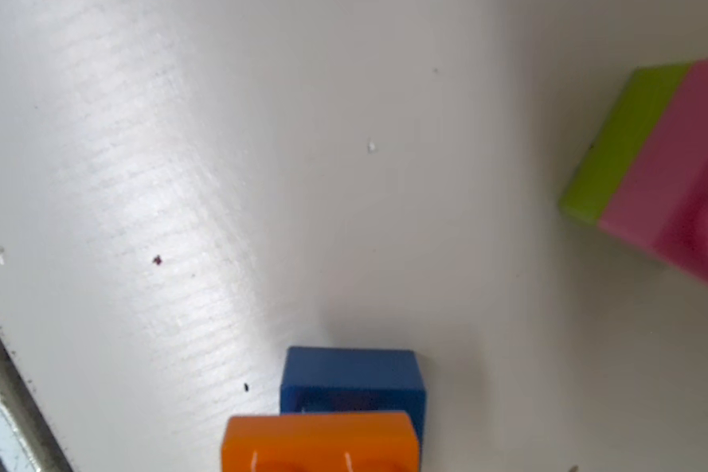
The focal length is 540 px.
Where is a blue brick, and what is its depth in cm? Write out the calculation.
Position in the image: (331, 380)
Edge pixels: (283, 371), (426, 399)
Span in the image = √((426 - 283)² + (399 - 371)²) = 146 px
Physical span ≈ 3.3 cm
Depth = focal length · physical span / span in the image = 540 · 3.3 / 146 = 12.2 cm
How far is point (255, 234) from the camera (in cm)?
12.8
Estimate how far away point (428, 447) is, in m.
0.14
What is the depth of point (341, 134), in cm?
12.2
